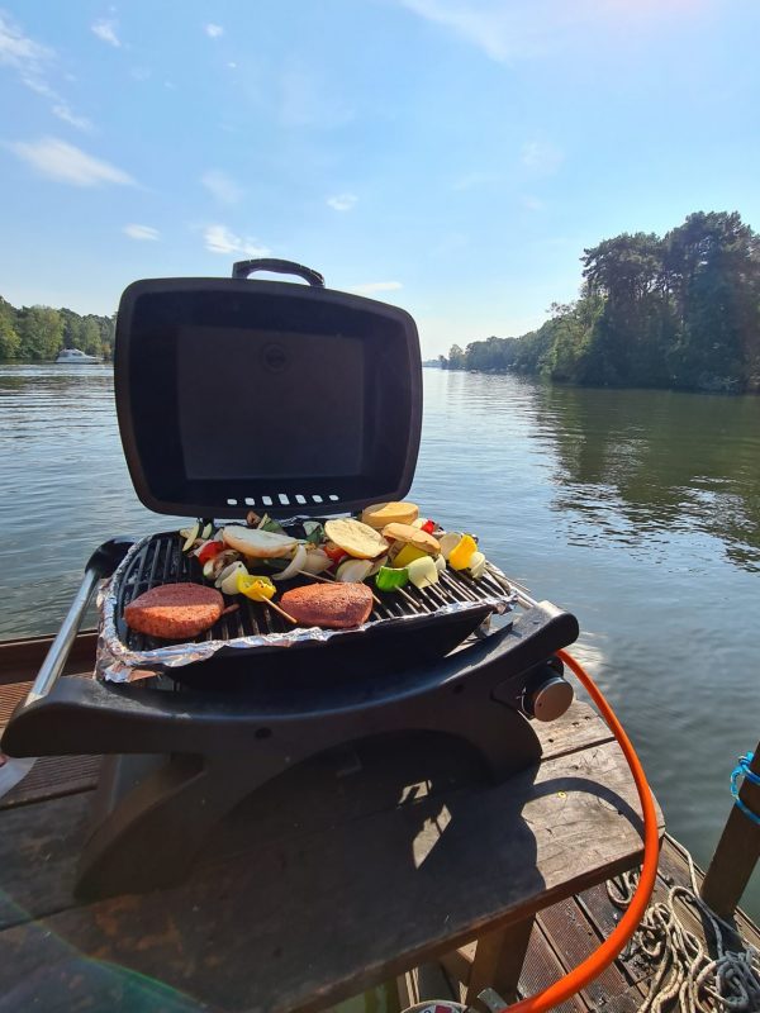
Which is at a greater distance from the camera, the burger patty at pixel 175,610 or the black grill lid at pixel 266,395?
The black grill lid.
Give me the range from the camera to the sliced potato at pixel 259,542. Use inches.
29.1 inches.
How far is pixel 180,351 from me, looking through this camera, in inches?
32.8 inches.
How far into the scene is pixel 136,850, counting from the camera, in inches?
20.8 inches.
